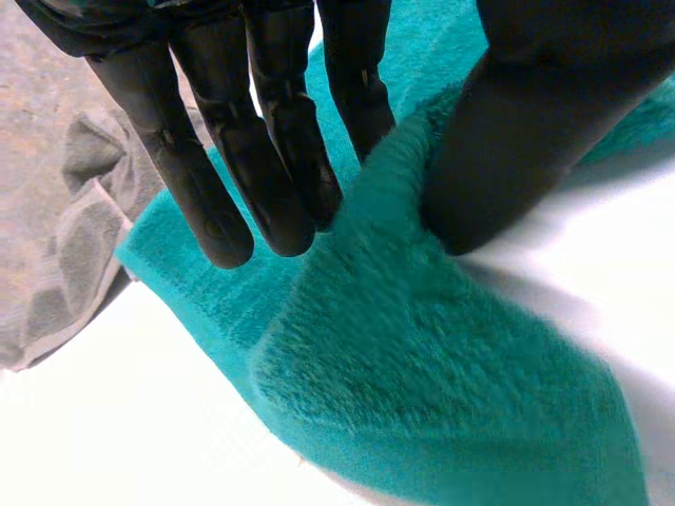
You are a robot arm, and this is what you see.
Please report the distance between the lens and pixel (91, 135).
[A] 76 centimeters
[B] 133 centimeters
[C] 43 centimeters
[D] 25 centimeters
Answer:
[C]
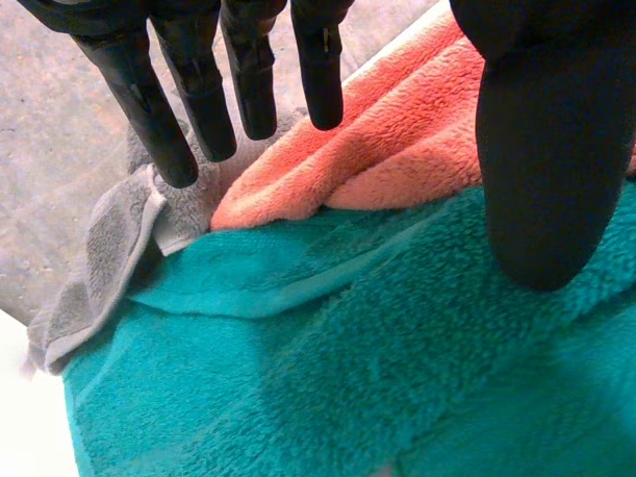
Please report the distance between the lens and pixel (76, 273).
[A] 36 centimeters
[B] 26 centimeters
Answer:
[A]
